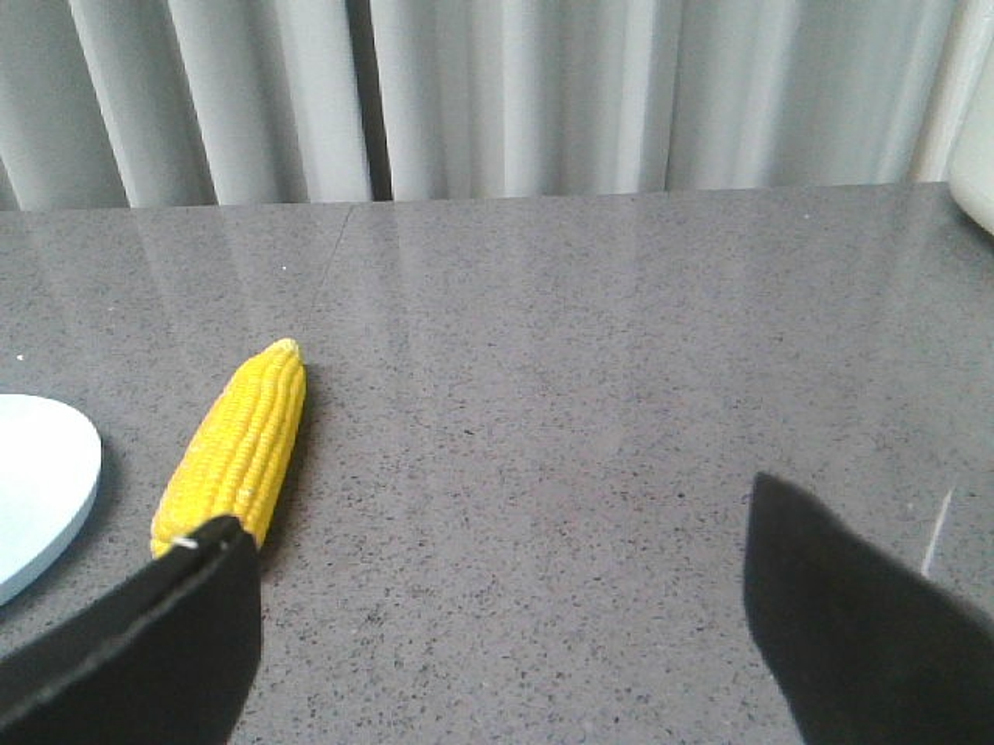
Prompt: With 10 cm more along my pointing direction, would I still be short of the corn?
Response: Yes.

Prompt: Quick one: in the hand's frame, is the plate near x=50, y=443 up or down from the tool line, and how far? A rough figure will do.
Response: The gripper should go 13 cm down.

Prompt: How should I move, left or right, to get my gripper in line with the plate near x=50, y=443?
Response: I'd say left.

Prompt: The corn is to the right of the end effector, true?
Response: No.

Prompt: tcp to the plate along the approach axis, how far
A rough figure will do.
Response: 29 cm.

